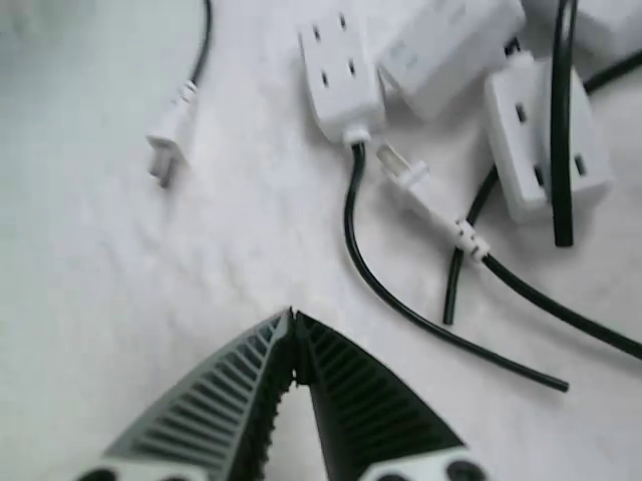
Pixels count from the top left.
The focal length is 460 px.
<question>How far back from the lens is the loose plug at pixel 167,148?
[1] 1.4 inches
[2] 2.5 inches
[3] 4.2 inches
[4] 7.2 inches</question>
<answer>4</answer>
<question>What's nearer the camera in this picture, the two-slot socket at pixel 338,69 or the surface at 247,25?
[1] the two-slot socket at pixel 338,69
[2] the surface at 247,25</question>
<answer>1</answer>
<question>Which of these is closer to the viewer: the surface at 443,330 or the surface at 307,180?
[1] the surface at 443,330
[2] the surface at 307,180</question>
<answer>1</answer>
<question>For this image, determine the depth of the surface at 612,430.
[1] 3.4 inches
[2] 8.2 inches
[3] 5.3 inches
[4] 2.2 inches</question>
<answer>3</answer>
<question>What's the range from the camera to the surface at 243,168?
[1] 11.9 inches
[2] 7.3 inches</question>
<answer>2</answer>
